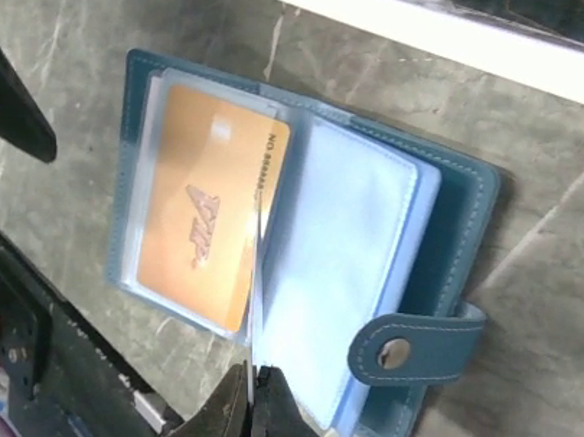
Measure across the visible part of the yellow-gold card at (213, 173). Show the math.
Physical size ≈ 8.4 cm
Edges: (180, 304), (231, 103)
Size in pixels = √((231 - 180)² + (304 - 103)²) = 207 px
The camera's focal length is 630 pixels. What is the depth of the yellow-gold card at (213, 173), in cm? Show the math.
Depth = focal length × physical size / size in pixels = 630 × 8.4 / 207 = 25.6 cm
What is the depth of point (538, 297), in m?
0.17
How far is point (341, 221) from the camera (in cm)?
20.6
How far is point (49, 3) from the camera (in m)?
0.36
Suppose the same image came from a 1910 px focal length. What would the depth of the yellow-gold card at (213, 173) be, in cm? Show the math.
Depth = focal length × physical size / size in pixels = 1910 × 8.4 / 207 = 77.5 cm
